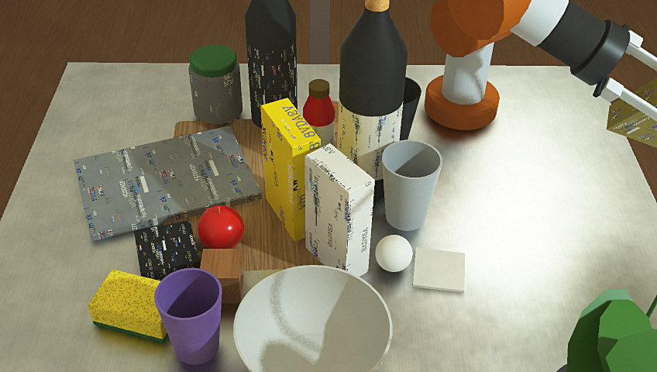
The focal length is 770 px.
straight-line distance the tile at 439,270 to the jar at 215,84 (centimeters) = 45.3
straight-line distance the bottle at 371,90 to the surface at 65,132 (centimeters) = 53.6
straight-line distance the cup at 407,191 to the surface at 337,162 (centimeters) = 13.1
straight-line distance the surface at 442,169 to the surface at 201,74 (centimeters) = 40.0
